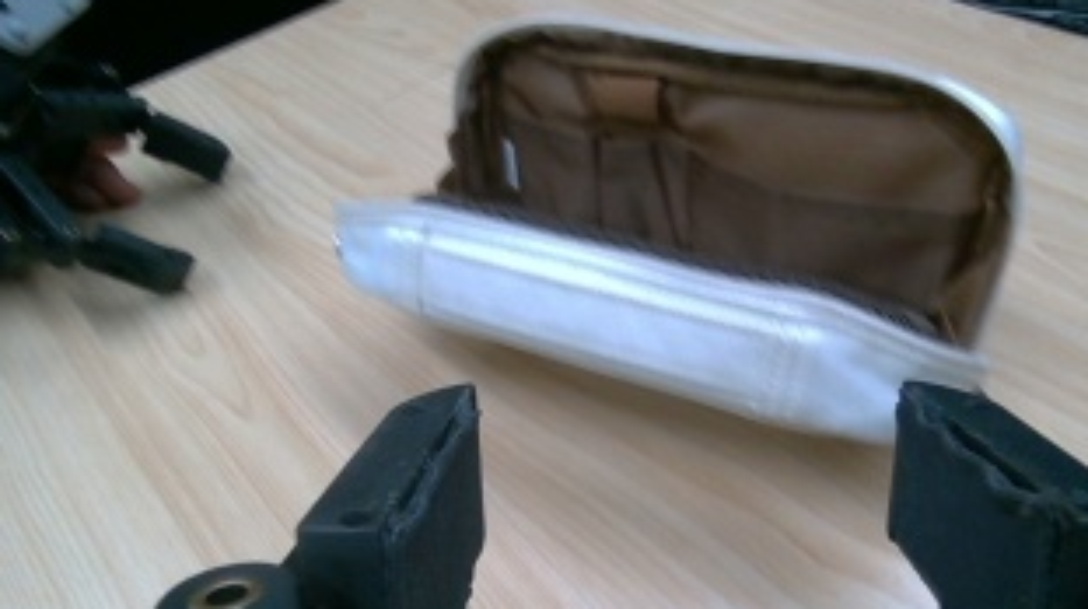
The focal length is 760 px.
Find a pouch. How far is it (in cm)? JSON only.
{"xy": [715, 215], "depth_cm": 29.7}
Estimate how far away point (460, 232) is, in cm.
23.5
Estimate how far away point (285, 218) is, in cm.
38.7
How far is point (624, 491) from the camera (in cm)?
26.8
